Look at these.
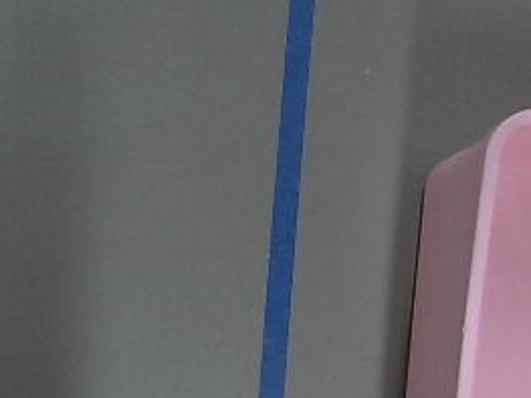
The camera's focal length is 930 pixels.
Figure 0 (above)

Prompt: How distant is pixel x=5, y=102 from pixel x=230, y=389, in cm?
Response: 14.4

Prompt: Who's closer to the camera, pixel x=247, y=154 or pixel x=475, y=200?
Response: pixel x=475, y=200

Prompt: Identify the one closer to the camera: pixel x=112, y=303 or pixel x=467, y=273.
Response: pixel x=467, y=273

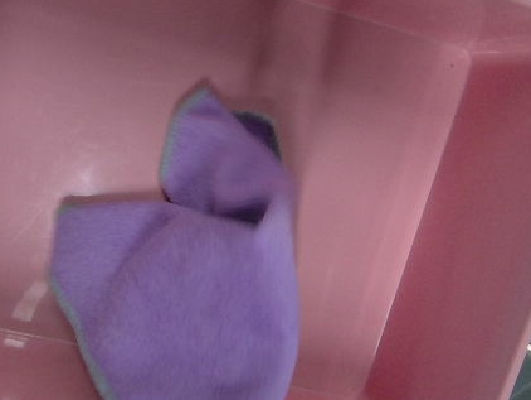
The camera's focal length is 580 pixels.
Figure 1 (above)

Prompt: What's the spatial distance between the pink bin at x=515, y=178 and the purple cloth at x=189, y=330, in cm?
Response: 17.9

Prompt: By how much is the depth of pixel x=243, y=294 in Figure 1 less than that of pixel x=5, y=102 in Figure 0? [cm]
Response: 5.5

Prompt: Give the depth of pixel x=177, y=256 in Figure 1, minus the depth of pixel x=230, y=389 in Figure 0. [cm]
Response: -6.0

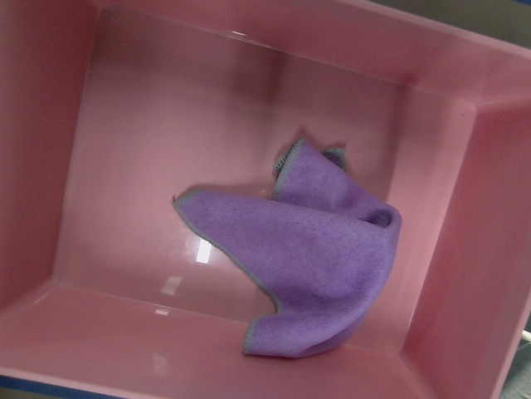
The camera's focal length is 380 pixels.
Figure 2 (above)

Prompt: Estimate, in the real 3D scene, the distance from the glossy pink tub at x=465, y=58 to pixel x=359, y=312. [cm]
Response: 17.5

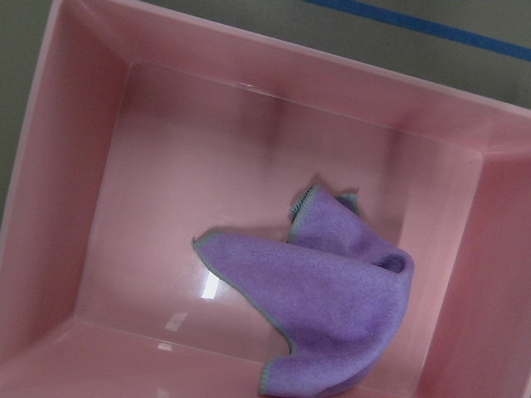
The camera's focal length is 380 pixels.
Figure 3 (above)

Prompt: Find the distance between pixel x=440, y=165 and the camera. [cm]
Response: 31.9

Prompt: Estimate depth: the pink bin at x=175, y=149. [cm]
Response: 31.0

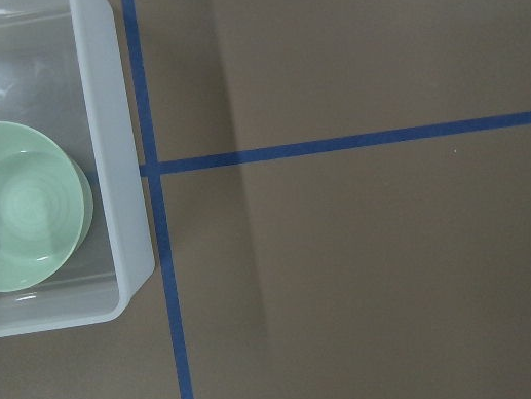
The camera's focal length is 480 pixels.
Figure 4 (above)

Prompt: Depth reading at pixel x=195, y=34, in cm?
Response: 38.0

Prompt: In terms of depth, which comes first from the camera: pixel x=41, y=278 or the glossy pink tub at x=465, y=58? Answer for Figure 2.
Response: glossy pink tub at x=465, y=58

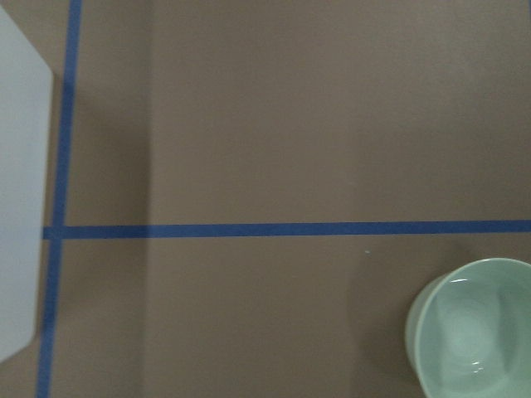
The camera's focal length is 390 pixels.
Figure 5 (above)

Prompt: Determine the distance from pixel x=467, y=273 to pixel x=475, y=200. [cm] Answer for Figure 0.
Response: 2.2

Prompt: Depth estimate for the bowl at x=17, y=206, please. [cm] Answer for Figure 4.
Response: 38.7

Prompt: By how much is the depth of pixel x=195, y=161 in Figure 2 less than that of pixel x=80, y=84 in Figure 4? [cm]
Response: 8.5

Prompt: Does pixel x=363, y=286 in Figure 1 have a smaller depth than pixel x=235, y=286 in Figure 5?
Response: no

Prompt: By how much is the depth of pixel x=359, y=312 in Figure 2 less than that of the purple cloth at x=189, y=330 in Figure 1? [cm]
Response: 4.3

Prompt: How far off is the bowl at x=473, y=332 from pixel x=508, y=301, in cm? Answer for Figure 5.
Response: 3.8

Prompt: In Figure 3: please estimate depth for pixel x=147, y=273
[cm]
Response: 31.6

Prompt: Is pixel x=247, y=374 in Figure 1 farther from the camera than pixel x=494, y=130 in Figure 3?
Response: yes

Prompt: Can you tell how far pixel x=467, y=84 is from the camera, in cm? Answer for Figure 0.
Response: 37.7

